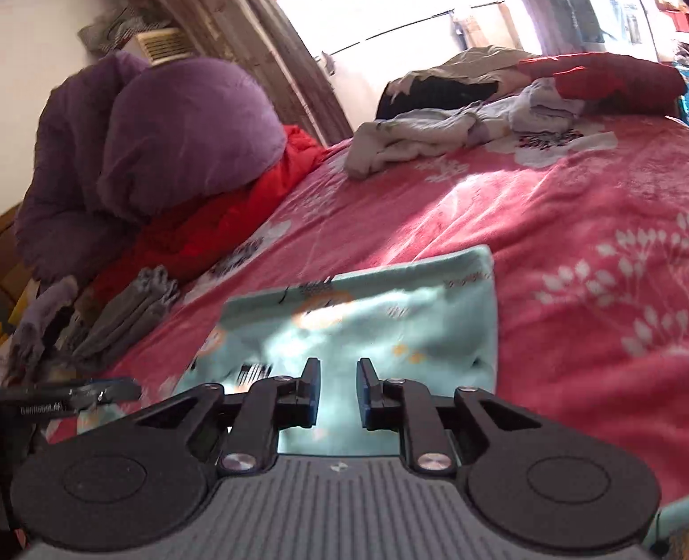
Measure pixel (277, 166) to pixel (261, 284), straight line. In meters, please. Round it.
0.45 m.
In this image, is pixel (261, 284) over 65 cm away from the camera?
No.
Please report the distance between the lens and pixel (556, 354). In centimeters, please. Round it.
18 cm.
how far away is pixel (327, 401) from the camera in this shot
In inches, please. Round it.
9 in.
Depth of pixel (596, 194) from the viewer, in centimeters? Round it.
26 cm.
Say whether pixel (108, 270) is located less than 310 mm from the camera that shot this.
No.
